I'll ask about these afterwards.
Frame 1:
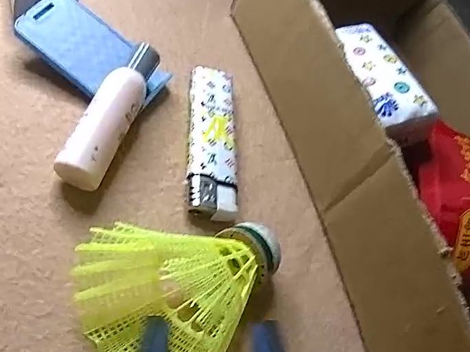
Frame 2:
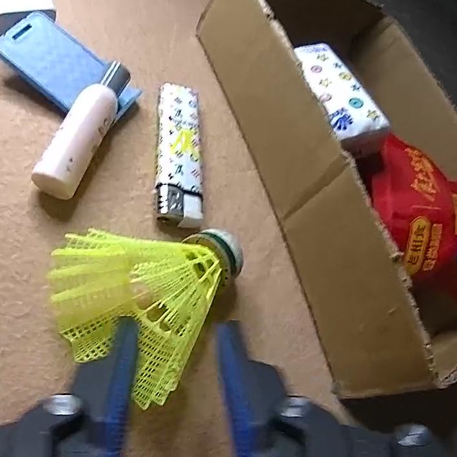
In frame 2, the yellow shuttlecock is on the left.
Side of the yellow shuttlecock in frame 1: left.
